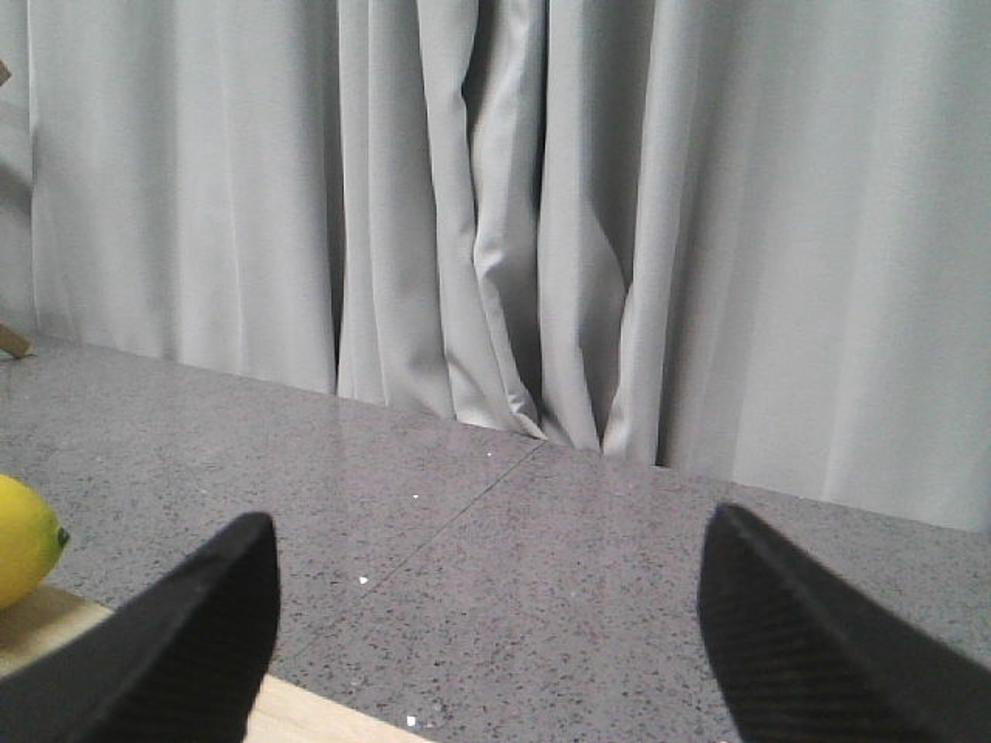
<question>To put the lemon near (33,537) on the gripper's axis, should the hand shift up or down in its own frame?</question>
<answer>Down.</answer>
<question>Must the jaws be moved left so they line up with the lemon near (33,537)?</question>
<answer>Yep.</answer>
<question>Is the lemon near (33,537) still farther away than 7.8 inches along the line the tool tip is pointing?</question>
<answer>Nope.</answer>
